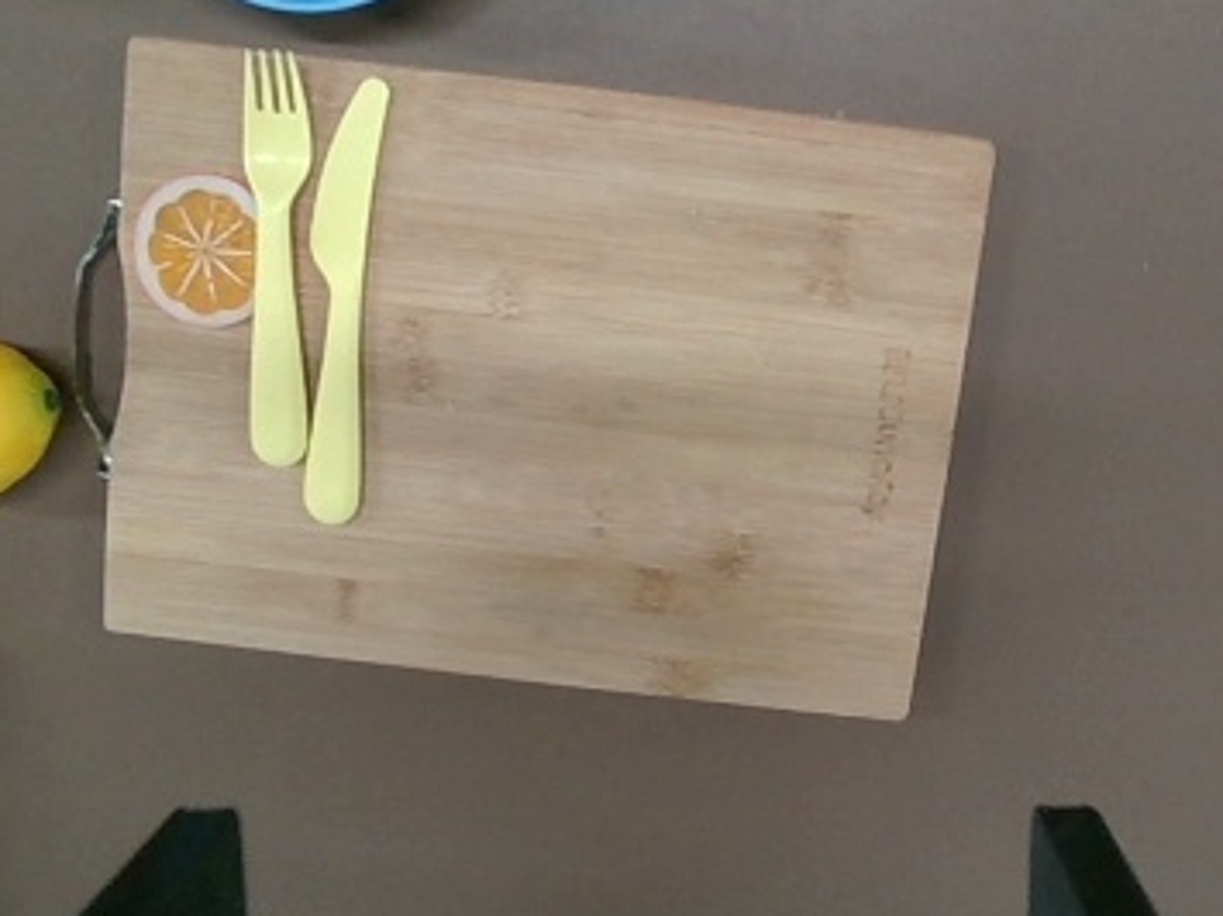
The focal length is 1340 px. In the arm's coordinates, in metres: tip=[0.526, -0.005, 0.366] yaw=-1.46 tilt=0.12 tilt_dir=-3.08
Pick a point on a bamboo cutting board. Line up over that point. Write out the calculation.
Bamboo cutting board: at (663, 342)
Spot straight below the gripper: (702, 305)
Gap right in the picture ~ -0.015 m
Gap up in the picture ~ -0.013 m
Picture right, in the arm's axes = (cos(yaw), sin(yaw)) = (cos(-1.46), sin(-1.46)) = (0.111, -0.994)
Picture up, in the arm's axes = (-sin(yaw), cos(yaw)) = (0.994, 0.111)
Move = gap right * picture right + gap up * picture up = -0.015 * (0.111, -0.994) + (-0.013) * (0.994, 0.111) = (-0.015, 0.013) m
Goal = tip + move = (0.526, -0.005) + (-0.015, 0.013) = (0.511, 0.008) m
Length of the move = sqrt((-0.015)**2 + 0.013**2) = 0.01985 m
Lined up already (within 0.02 m)? 0.01985 < 0.02, so yes
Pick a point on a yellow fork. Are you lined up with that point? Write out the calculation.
Yellow fork: at (280, 146)
Spot straight below the gripper: (702, 305)
Gap right in the picture ~ -0.156 m
Gap up in the picture ~ 0.065 m
Picture right, in the arm's axes = (cos(yaw), sin(yaw)) = (cos(-1.46), sin(-1.46)) = (0.111, -0.994)
Picture up, in the arm's axes = (-sin(yaw), cos(yaw)) = (0.994, 0.111)
Move = gap right * picture right + gap up * picture up = -0.156 * (0.111, -0.994) + 0.065 * (0.994, 0.111) = (0.047, 0.162) m
Goal = tip + move = (0.526, -0.005) + (0.047, 0.162) = (0.573, 0.157) m
Length of the move = sqrt(0.047**2 + 0.162**2) = 0.169 m
Lined up (within 0.02 m)? 0.169 >= 0.02, so no
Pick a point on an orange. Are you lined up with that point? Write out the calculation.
Orange: at (198, 222)
Spot straight below the gripper: (702, 305)
Gap right in the picture ~ -0.190 m
Gap up in the picture ~ 0.036 m
Picture right, in the arm's axes = (cos(yaw), sin(yaw)) = (cos(-1.46), sin(-1.46)) = (0.111, -0.994)
Picture up, in the arm's axes = (-sin(yaw), cos(yaw)) = (0.994, 0.111)
Move = gap right * picture right + gap up * picture up = -0.190 * (0.111, -0.994) + 0.036 * (0.994, 0.111) = (0.015, 0.193) m
Goal = tip + move = (0.526, -0.005) + (0.015, 0.193) = (0.541, 0.188) m
Length of the move = sqrt(0.015**2 + 0.193**2) = 0.194 m
Lined up (within 0.02 m)? 0.194 >= 0.02, so no
